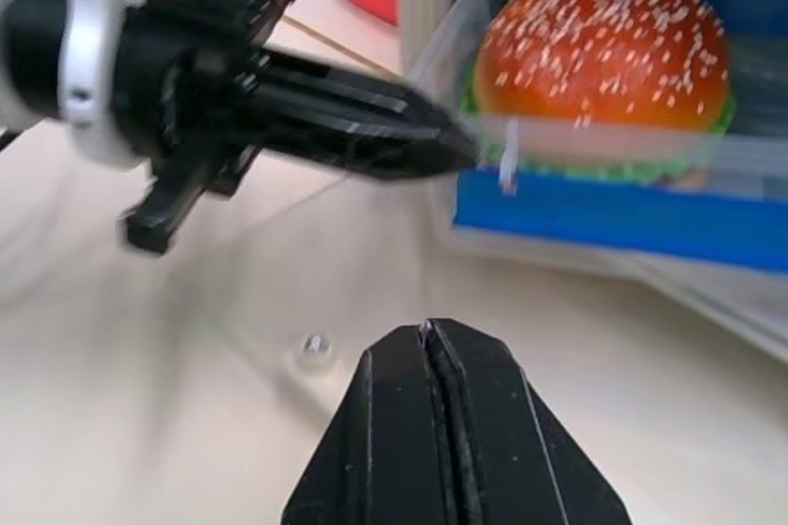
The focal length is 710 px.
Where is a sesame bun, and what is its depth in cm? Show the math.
Position in the image: (605, 40)
Edge pixels: (486, 37), (725, 49)
Apparent size = sqrt((725 - 486)^2 + (49 - 37)^2) = 239 px
Actual size ≈ 8.4 cm
Depth = focal length * actual size / apparent size = 710 * 8.4 / 239 = 25.0 cm
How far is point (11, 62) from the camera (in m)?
0.20
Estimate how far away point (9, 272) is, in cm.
32.0
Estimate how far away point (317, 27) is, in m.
0.50
